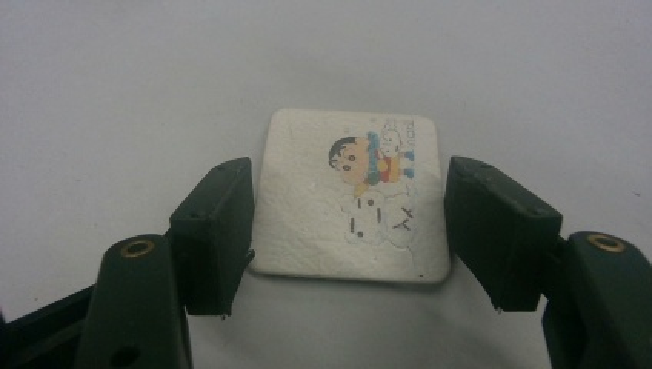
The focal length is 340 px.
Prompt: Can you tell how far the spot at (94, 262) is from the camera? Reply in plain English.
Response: Roughly 9.8 centimeters.

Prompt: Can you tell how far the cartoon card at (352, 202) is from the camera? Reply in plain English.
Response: Roughly 9.2 centimeters.

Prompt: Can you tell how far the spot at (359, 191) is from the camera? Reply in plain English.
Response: Roughly 9.3 centimeters.

